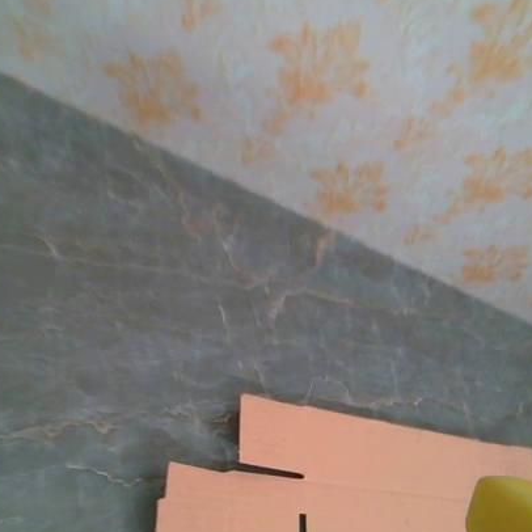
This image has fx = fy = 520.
TCP aim correction toward the wallpaper @ column 446, row 127: Right 134 mm, then up 37 mm.
TCP approach offset of the wallpaper @ column 446, row 127: 246 mm.
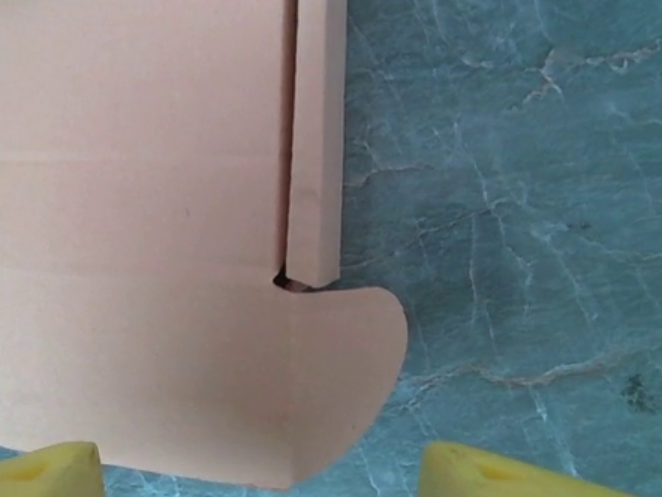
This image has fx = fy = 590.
TCP aim correction toward the paper box @ column 57, row 108: Left 50 mm, then up 40 mm.
TCP approach offset of the paper box @ column 57, row 108: 78 mm.
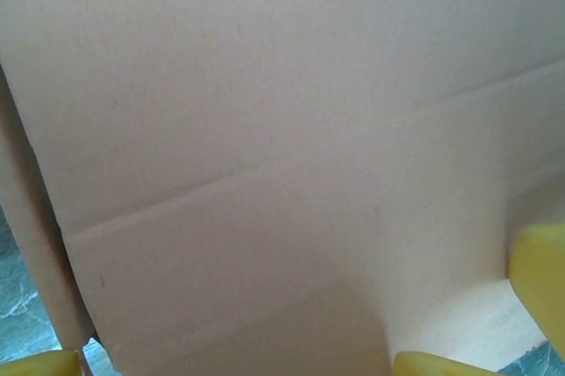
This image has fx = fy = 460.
TCP aim correction toward the box @ column 270, row 141: Right 6 mm, then up 48 mm.
